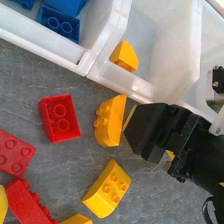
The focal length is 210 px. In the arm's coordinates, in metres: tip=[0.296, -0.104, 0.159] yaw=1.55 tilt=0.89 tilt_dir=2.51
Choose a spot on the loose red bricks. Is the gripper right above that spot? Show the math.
Loose red bricks: at (61, 117)
Spot straight below the gripper: (25, 180)
Error right in the picture ≈ 0.026 m
Error up in the picture ≈ 0.065 m
Picture right, in the arm's axes = (cos(yaw), sin(yaw)) = (cos(1.55), sin(1.55)) = (0.021, 1.000)
Picture up, in the arm's axes = (-sin(yaw), cos(yaw)) = (-1.000, 0.021)
Move = error right × picture right + error up × picture up = 0.026 × (0.021, 1.000) + 0.065 × (-1.000, 0.021) = (-0.064, 0.027) m
New position = tip + move = (0.296, -0.104) + (-0.064, 0.027) = (0.232, -0.077) m
Distance to move = √((-0.064)² + 0.027²) = 0.069 m
Lined up (within 0.02 m)? 0.069 ≥ 0.02, so no
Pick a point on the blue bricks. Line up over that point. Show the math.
Blue bricks: at (61, 22)
Spot straight below the gripper: (25, 180)
Error right in the picture ≈ 0.020 m
Error up in the picture ≈ 0.179 m
Picture right, in the arm's axes = (cos(yaw), sin(yaw)) = (cos(1.55), sin(1.55)) = (0.021, 1.000)
Picture up, in the arm's axes = (-sin(yaw), cos(yaw)) = (-1.000, 0.021)
Move = error right × picture right + error up × picture up = 0.020 × (0.021, 1.000) + 0.179 × (-1.000, 0.021) = (-0.179, 0.024) m
New position = tip + move = (0.296, -0.104) + (-0.179, 0.024) = (0.117, -0.080) m
Distance to move = √((-0.179)² + 0.024²) = 0.181 m
Already lined up (within 0.02 m)? 0.181 ≥ 0.02, so no
